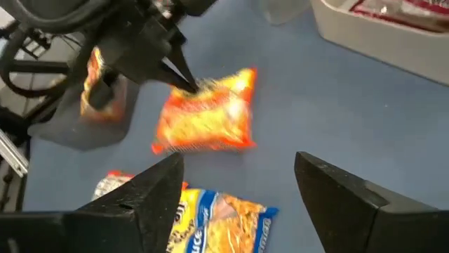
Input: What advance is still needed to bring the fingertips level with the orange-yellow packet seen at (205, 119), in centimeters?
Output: 16.8 cm ahead.
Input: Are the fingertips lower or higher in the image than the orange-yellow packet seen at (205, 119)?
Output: The fingertips are lower in the image.
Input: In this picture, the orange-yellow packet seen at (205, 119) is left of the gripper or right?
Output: Left, judging by the image.
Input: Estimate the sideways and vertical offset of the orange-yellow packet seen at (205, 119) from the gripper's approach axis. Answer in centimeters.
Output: You'd move 3.3 cm to the left and 3.6 cm down.
